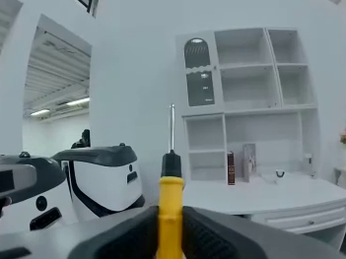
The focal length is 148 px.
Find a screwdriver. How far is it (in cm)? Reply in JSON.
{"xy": [169, 236], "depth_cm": 9.7}
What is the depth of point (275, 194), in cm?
72.2
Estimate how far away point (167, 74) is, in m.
1.353
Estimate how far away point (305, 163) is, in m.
0.962
